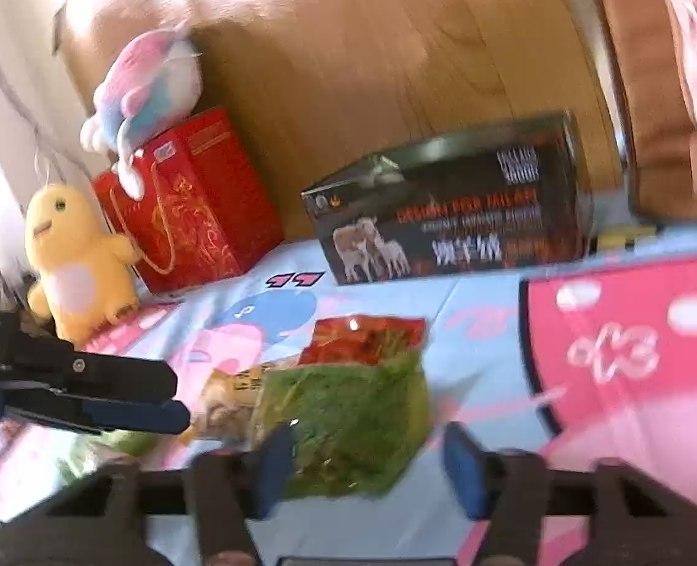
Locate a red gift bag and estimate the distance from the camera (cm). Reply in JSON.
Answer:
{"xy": [193, 200], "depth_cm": 50.0}

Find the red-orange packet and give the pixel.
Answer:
(366, 335)

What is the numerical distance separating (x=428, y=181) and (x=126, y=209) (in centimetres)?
43.4

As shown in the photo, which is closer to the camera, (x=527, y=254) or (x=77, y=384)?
(x=77, y=384)

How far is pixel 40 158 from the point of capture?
2.364 ft

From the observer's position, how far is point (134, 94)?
0.43 metres

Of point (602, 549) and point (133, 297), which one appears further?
point (133, 297)

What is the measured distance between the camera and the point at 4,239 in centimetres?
80.9

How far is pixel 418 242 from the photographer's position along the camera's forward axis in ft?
1.03

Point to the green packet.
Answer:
(360, 420)

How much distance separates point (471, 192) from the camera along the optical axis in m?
0.28

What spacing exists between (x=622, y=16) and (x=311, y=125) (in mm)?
354

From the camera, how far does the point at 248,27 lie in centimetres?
46.8

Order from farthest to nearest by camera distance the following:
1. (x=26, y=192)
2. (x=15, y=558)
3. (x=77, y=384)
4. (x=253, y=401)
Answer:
(x=26, y=192) > (x=253, y=401) > (x=77, y=384) > (x=15, y=558)

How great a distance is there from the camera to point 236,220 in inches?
20.87

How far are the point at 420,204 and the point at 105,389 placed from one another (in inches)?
8.80

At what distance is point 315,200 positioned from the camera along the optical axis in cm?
34.5

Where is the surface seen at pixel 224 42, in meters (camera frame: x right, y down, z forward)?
(-0.154, -0.300, 0.494)

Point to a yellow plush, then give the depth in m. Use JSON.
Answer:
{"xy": [70, 261], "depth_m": 0.515}

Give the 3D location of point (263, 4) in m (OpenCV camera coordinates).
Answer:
(-0.097, -0.316, 0.441)

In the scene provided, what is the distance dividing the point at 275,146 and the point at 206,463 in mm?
512
